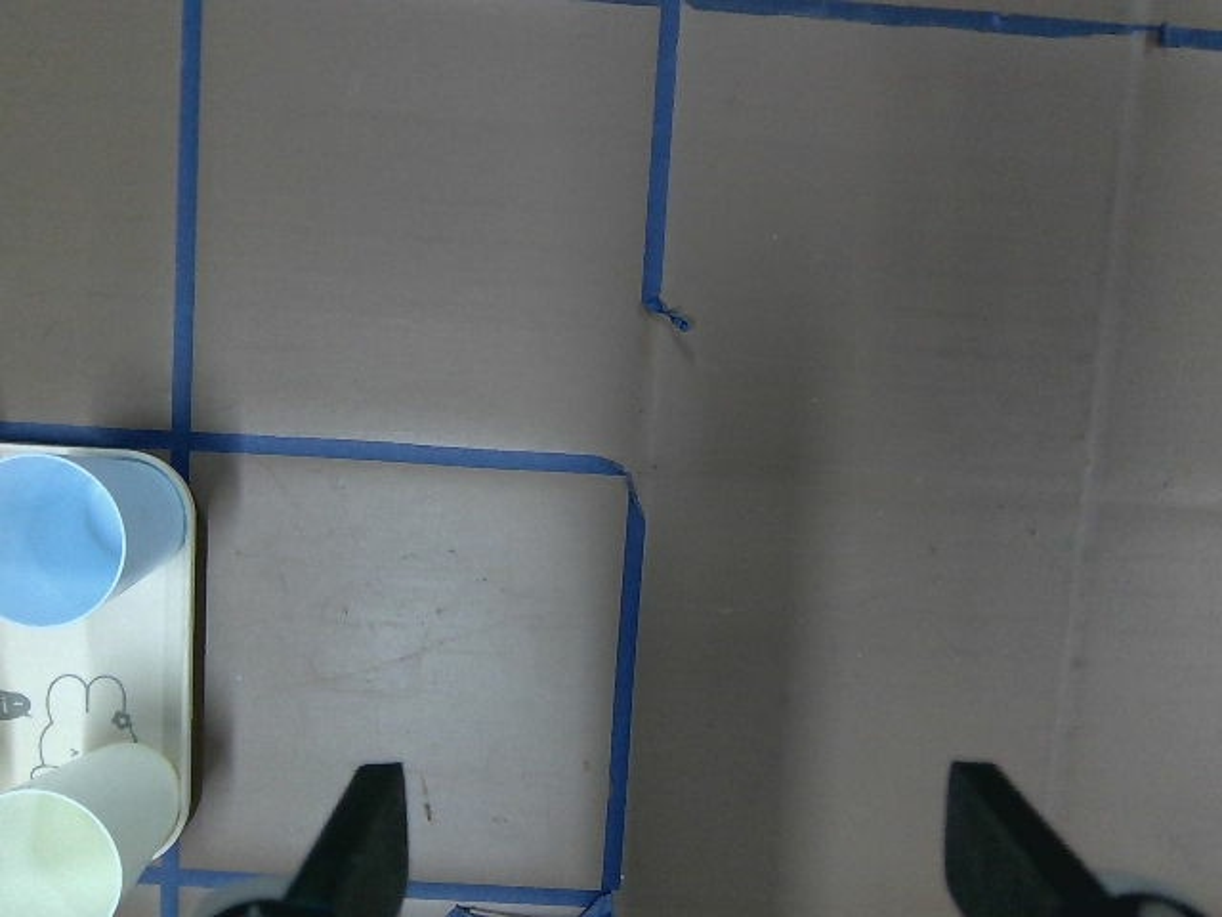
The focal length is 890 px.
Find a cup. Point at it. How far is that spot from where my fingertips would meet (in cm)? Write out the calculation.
Where the fingertips would meet: pixel (684, 779), depth ≈ 16.0 cm
Cup: pixel (90, 524), depth ≈ 46.4 cm
Ahead = object depth - fingertip depth = 46.4 - 16.0 = 30.4 cm
Right of the fingertips ≈ -28.8 cm
Down from the fingertips ≈ -2.5 cm
Straight-line distance = √(ahead² + right² + down²) = √(30.4² + (-28.8)² + (-2.5)²) = 42.0 cm
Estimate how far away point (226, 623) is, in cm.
47.4
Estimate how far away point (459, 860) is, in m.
0.485
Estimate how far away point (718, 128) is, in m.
0.454
